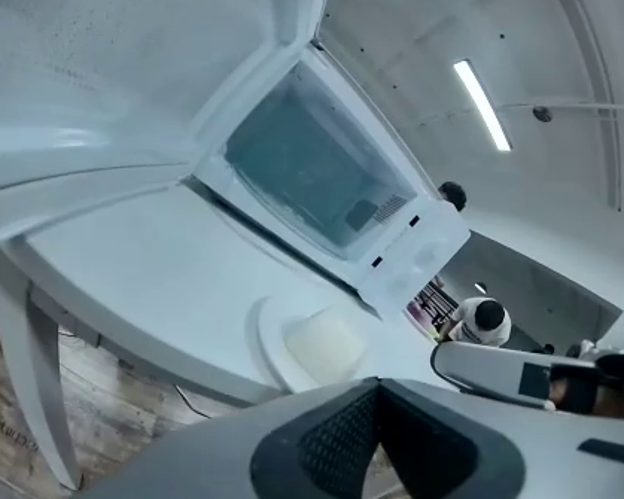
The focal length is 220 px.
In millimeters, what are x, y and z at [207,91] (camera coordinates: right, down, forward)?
(-104, -145, 189)

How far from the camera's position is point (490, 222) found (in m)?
2.809

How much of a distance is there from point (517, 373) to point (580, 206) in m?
3.787

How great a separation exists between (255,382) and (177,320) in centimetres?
6.0

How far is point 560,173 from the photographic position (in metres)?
1.861

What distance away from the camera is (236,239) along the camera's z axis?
29.2 centimetres

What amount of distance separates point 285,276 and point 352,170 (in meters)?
0.374

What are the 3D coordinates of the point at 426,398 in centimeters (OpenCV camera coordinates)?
(4.1, 5.8, 6.8)

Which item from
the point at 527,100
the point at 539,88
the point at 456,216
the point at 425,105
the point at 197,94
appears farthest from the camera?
the point at 425,105

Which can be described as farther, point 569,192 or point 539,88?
point 569,192

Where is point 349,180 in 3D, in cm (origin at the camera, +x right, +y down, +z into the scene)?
(9.1, -18.0, 57.0)

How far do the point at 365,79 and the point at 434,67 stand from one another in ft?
6.696

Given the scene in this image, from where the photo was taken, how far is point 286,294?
25.9 cm

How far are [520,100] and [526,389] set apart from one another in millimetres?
3731

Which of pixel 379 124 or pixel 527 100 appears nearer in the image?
pixel 379 124

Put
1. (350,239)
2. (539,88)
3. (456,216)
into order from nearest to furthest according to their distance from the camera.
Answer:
(456,216)
(350,239)
(539,88)

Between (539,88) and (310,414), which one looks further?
(539,88)

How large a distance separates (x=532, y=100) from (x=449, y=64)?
1376mm

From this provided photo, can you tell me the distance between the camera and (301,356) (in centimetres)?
15.8

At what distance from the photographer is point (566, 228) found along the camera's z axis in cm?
171.5

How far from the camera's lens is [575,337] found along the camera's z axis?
2115mm

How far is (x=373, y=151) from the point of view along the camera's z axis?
1.433ft

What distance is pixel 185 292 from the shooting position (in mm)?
157
